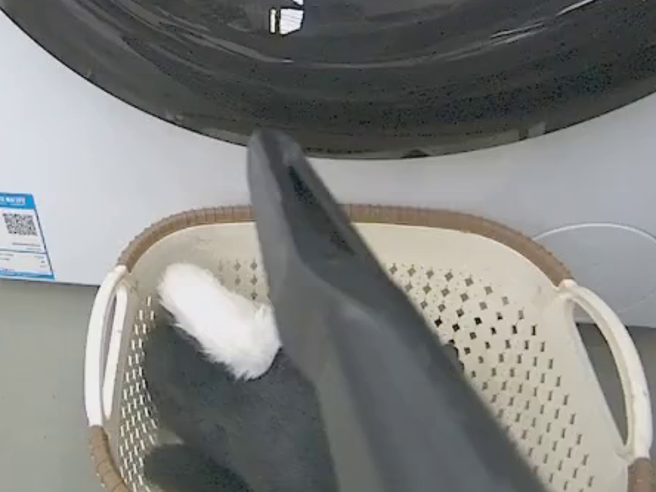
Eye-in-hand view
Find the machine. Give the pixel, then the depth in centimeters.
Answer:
(99, 192), 53.3 centimeters
